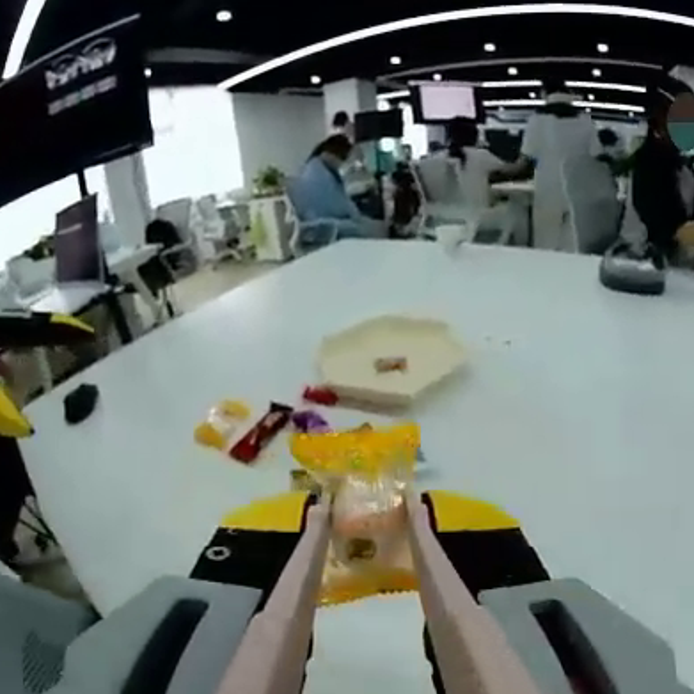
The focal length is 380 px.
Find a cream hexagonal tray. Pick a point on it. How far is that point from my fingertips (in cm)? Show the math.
Where the fingertips would meet: pixel (402, 471), depth ≈ 12.8 cm
Cream hexagonal tray: pixel (425, 341), depth ≈ 57.4 cm
Ahead = object depth - fingertip depth = 57.4 - 12.8 = 44.6 cm
Right of the fingertips ≈ 7.2 cm
Down from the fingertips ≈ -2.0 cm
Straight-line distance = √(ahead² + right² + down²) = √(44.6² + 7.2² + (-2.0)²) = 45.2 cm
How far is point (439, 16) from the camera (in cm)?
295.0
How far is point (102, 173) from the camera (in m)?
3.549
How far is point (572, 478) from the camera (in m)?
0.305
